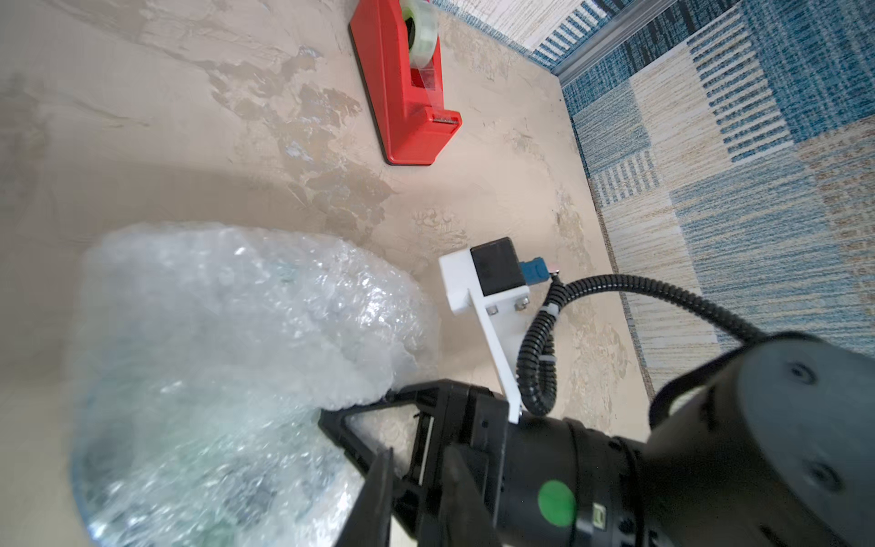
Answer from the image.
What is the distance that the fingertips are from the bowl seen at (141, 477)? Spell it out. Thirteen centimetres.
